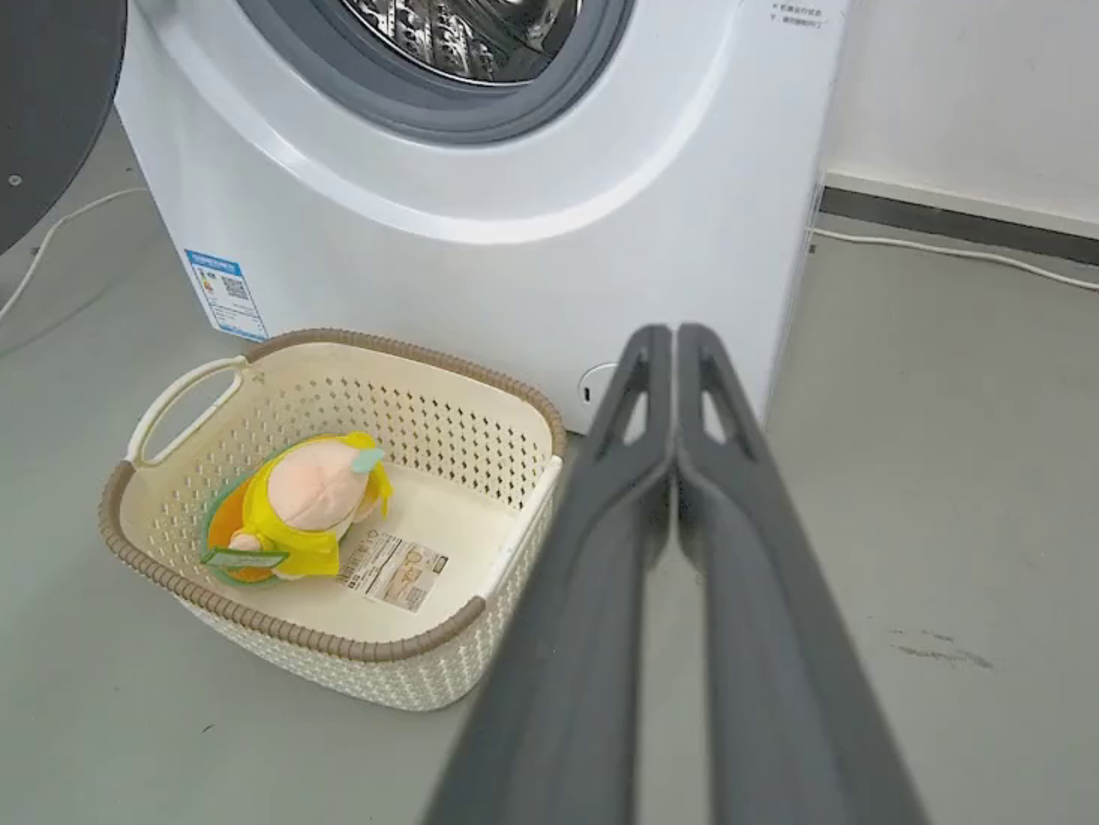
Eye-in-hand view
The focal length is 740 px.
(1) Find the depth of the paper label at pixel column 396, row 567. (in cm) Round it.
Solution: Approximately 62 centimeters
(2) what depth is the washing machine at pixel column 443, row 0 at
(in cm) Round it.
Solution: Approximately 60 centimeters
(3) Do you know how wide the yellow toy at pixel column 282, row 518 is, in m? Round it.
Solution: Approximately 0.10 meters
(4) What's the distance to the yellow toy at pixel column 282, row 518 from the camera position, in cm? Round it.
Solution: Approximately 52 centimeters
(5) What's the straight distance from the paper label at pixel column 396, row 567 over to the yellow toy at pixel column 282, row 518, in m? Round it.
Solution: Approximately 0.13 meters
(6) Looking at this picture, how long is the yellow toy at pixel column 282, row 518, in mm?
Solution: Approximately 147 millimeters
